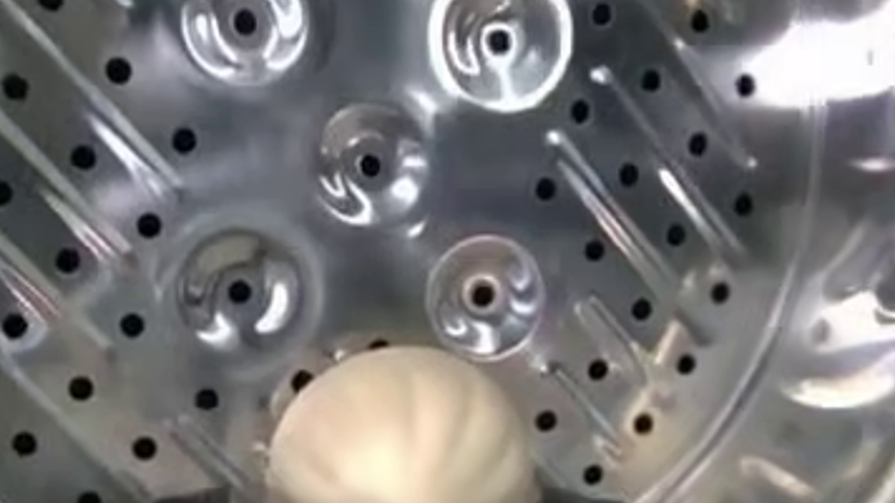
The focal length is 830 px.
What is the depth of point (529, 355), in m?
0.249
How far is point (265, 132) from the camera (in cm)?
22.5
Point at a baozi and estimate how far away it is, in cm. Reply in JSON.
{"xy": [395, 474], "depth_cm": 22.6}
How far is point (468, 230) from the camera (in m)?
0.240
